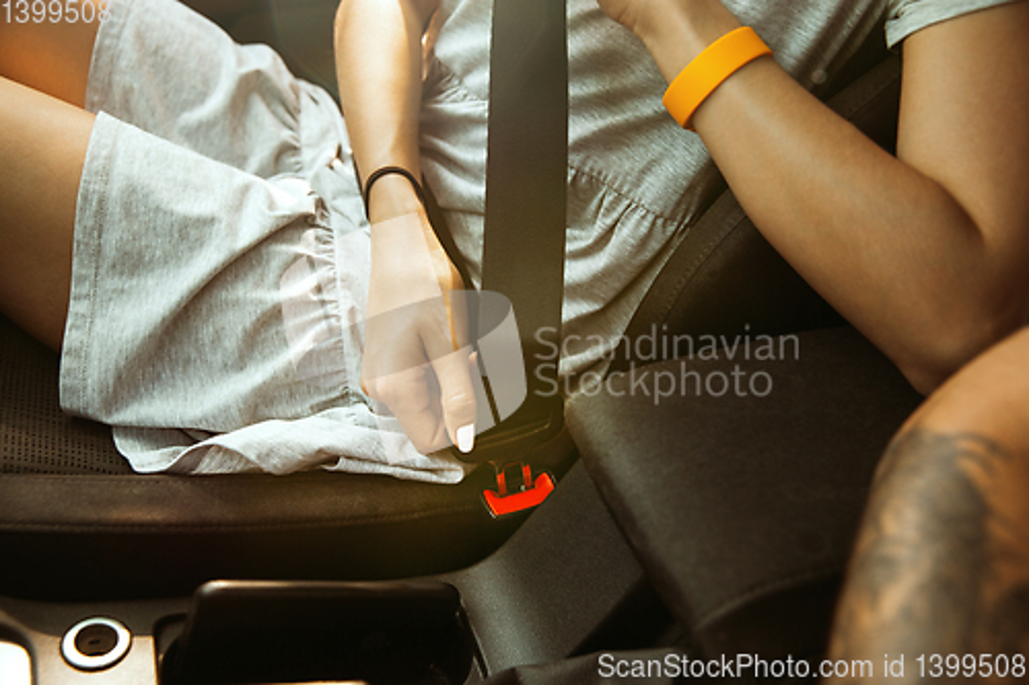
the orange wristband breadth - 1.9 cm
the orange wristband long side - 5.9 cm
Euclidean distance the orange wristband seen at column 711, row 70 to the black bracelet seen at column 389, row 171 - 24.5 cm
the black bracelet compared to the orange wristband, nearer - The orange wristband
